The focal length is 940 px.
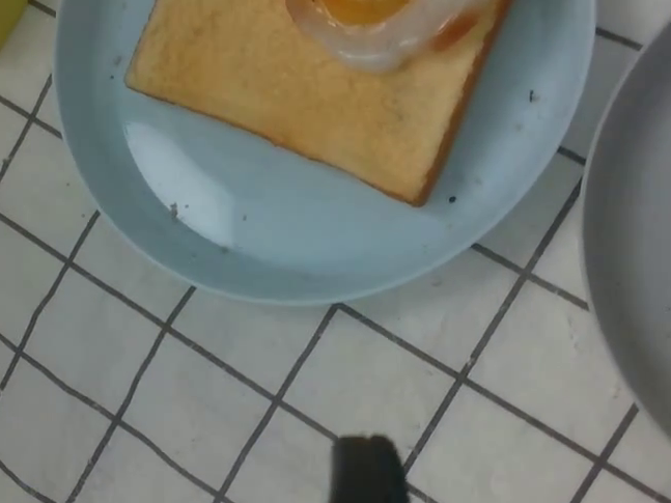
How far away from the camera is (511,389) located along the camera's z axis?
1.028ft

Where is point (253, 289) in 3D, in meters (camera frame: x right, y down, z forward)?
(-0.028, 0.013, 0.322)

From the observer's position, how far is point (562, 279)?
316 mm

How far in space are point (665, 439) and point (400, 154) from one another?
0.12 meters

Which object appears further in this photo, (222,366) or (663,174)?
(222,366)

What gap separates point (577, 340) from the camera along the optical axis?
31.2cm

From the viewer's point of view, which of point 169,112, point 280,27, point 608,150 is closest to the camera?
point 608,150

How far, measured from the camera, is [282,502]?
0.32m

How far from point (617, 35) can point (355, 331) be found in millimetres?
129

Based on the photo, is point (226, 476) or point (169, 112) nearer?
point (226, 476)

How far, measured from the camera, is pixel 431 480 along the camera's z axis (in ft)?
1.03

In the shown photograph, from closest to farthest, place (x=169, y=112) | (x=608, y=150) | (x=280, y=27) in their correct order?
1. (x=608, y=150)
2. (x=280, y=27)
3. (x=169, y=112)

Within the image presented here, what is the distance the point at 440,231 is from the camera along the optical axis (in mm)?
321

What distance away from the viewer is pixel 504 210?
0.30 metres

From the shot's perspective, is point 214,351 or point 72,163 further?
point 72,163

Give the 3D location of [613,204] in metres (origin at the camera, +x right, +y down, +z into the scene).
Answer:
(0.086, -0.014, 0.307)

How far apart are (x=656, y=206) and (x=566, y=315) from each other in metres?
0.04

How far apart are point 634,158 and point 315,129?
101 mm

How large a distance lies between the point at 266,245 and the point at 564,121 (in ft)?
0.35

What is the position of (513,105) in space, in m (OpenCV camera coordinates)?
(0.059, -0.049, 0.326)

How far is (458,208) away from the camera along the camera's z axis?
323 millimetres

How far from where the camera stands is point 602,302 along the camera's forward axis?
0.30 metres

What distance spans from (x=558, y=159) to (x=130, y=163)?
0.503ft
